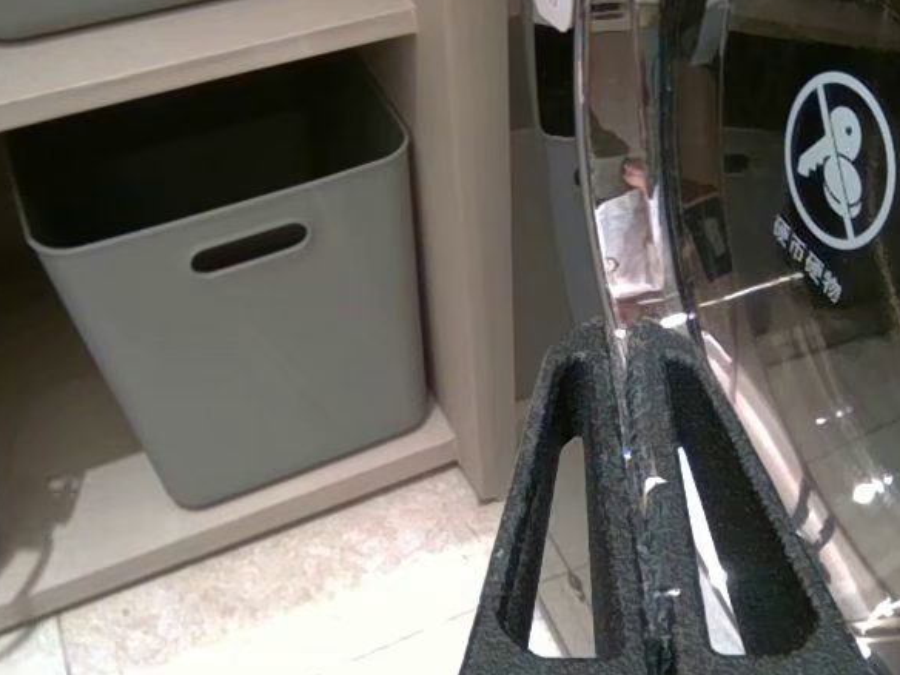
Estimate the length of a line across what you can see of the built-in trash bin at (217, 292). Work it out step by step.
Real size ≈ 23.5 cm
Endpoints: (77, 325), (413, 246)
Size in pixels = √((413 - 77)² + (325 - 246)²) = 345 px
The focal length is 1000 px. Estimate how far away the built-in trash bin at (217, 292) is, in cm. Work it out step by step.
Depth = focal length × real size / size in pixels = 1000 × 23.5 / 345 = 68.1 cm
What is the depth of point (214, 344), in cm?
71.4
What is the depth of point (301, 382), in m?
0.782
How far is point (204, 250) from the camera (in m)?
0.650
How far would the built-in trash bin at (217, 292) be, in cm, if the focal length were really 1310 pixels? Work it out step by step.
Depth = focal length × real size / size in pixels = 1310 × 23.5 / 345 = 89.2 cm
